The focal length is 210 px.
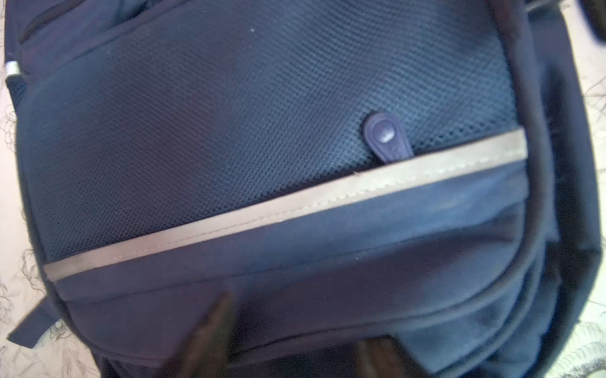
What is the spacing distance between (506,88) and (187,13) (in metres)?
0.121

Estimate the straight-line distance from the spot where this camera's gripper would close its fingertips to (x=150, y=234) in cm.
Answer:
7.0

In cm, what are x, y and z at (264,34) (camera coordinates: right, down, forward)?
(-1.0, -5.5, 8.2)

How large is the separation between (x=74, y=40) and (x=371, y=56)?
0.490 feet

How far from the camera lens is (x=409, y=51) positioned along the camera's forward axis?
69 millimetres

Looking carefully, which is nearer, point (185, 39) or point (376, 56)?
point (376, 56)

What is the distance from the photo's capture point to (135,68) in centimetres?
9.9

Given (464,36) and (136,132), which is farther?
(136,132)

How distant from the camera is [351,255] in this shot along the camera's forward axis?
0.261ft

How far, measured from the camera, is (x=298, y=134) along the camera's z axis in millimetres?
79

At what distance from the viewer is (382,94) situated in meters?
0.071

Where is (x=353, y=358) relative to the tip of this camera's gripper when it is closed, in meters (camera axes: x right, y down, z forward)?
(0.024, 0.010, -0.015)

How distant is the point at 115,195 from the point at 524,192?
16.0 centimetres

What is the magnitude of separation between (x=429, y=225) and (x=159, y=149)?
0.112m

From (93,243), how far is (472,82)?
168 millimetres

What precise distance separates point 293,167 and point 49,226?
13.7cm

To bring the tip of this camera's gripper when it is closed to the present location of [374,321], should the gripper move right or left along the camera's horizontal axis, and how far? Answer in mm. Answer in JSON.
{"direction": "right", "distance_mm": 29}

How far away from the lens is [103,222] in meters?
0.104

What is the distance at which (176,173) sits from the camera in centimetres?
9.5

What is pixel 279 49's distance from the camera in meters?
0.081

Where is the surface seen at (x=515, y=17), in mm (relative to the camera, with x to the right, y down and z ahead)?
(65, -45, 61)

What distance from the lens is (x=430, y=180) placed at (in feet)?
0.213

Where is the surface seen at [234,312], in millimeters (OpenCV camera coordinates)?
(-25, 52, 93)

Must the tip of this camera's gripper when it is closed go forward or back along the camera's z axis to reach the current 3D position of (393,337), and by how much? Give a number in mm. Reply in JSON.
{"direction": "back", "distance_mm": 27}
